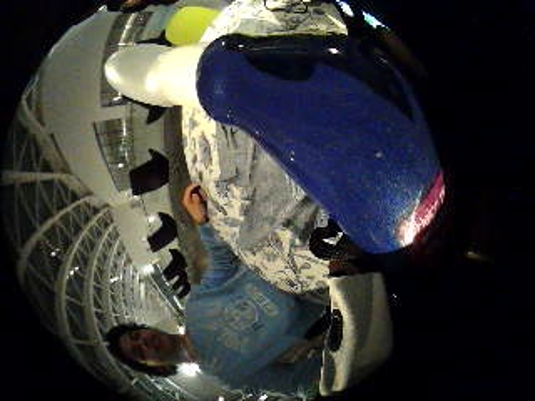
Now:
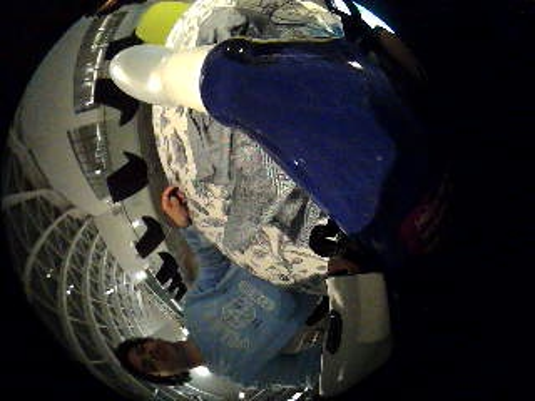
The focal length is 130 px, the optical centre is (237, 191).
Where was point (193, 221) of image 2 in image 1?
[210, 219]
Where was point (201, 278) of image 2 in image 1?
[209, 276]
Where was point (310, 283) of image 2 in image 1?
[315, 290]
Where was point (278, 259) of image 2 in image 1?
[288, 264]
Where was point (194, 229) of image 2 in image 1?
[210, 227]
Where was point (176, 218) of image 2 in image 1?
[195, 214]
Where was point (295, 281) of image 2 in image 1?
[301, 287]
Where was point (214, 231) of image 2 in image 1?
[230, 230]
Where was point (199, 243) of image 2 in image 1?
[213, 241]
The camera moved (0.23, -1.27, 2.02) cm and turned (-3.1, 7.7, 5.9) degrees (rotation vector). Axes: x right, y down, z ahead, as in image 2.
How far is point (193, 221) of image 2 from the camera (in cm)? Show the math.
Match in image 1: (210, 219)
Lens distortion: small
Corrected for the turn = (210, 219) rotated by (3.1, -7.7, -5.9) degrees = (194, 216)
Parallax in y = 216 - 221 = -5 px, too small to triangulate
Depth by eye: about 43.2 cm
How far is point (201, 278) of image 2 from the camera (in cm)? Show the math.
Match in image 1: (209, 276)
Lens distortion: too large to triangulate
Depth by eye: about 43.4 cm
